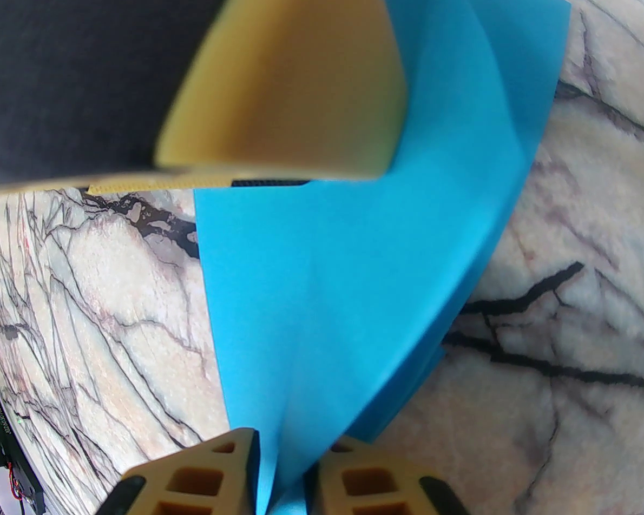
- the surface at x=129, y=136 depth: 2.1 centimetres.
- the surface at x=298, y=274 depth: 9.9 centimetres.
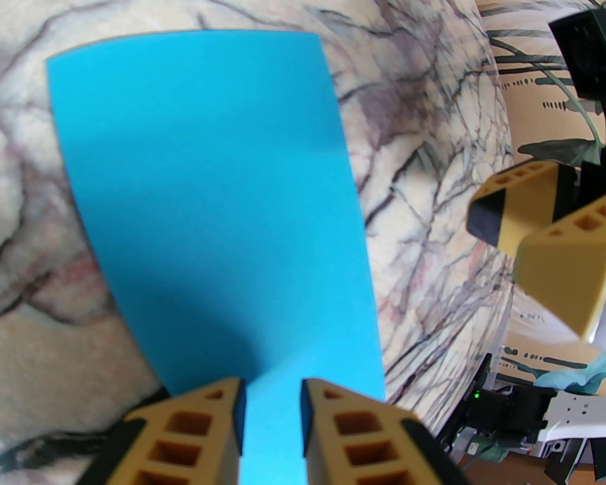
- the surface at x=358, y=240 depth: 12.9 centimetres.
- the surface at x=290, y=54 depth: 9.9 centimetres.
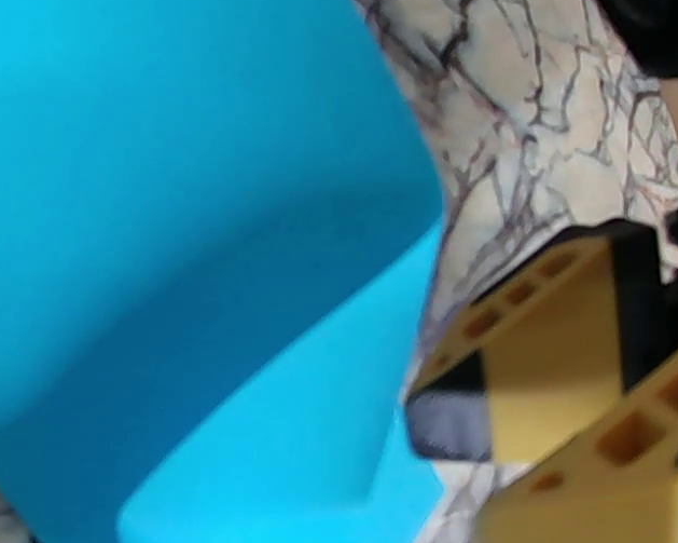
- the surface at x=630, y=116 depth: 42.0 centimetres.
- the surface at x=621, y=322 depth: 16.2 centimetres.
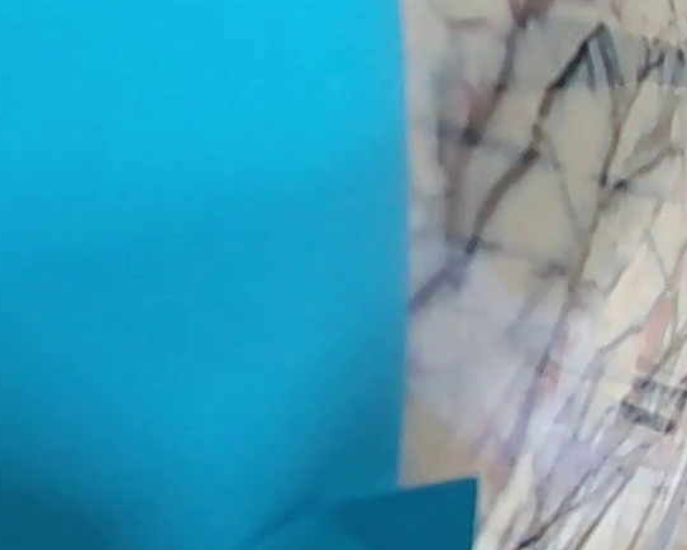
- the surface at x=219, y=220 depth: 7.9 centimetres.
- the surface at x=75, y=522 depth: 7.0 centimetres.
